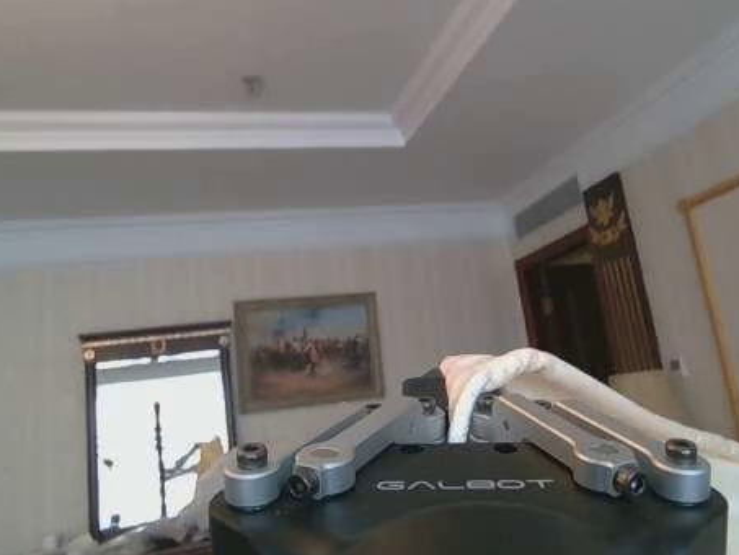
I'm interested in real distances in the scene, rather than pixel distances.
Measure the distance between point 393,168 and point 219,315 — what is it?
1249 mm

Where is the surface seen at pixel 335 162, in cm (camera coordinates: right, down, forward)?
(-16.2, -55.6, 309.8)

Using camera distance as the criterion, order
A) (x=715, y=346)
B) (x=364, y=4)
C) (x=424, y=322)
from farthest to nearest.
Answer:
1. (x=424, y=322)
2. (x=715, y=346)
3. (x=364, y=4)

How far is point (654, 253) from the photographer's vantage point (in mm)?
2835

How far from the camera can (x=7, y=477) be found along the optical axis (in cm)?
318.6

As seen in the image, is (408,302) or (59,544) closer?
(59,544)

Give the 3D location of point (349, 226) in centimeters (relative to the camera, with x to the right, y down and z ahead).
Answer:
(-11.4, -31.3, 389.8)

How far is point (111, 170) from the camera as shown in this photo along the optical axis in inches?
112.95

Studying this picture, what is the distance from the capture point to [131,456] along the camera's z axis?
329.4 cm

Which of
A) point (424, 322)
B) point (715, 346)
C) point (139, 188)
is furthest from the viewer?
point (424, 322)

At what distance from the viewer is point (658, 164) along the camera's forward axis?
9.061 ft

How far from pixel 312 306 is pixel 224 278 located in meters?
0.512

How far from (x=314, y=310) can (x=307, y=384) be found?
1.348 feet

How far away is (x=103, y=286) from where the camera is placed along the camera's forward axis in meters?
3.474

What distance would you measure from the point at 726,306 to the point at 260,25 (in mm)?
2040

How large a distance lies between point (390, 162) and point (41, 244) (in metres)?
1.868

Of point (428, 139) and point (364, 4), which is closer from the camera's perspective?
point (364, 4)

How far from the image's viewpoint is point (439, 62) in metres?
2.437

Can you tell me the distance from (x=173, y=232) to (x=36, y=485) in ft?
4.582

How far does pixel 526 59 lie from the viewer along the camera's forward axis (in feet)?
7.579

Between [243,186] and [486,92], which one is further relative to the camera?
[243,186]

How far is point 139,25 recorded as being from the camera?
2.044 m

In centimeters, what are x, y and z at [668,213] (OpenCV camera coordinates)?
(131.0, -28.2, 273.2)
